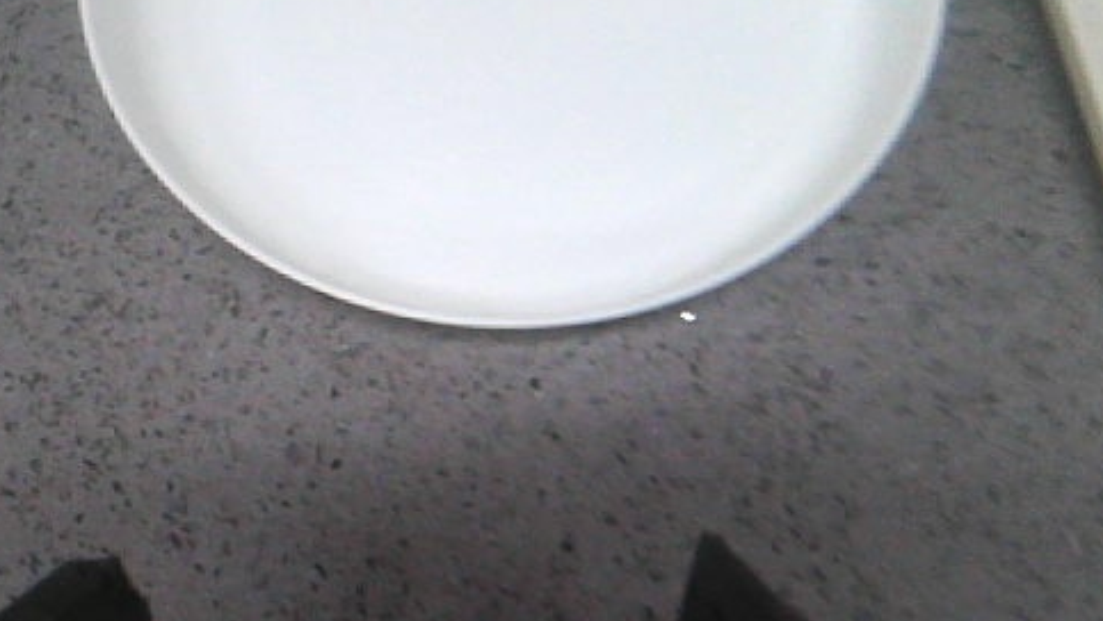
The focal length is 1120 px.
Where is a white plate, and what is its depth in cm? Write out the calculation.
Position in the image: (508, 97)
Opposite edges: (113, 109), (912, 109)
Size in the image = 912 − 113 = 799 px
Physical size ≈ 16.2 cm
Depth = focal length × physical size / size in the image = 1120 × 16.2 / 799 = 22.7 cm
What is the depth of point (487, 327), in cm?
22.5
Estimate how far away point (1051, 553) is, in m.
0.211
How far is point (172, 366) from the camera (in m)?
0.235
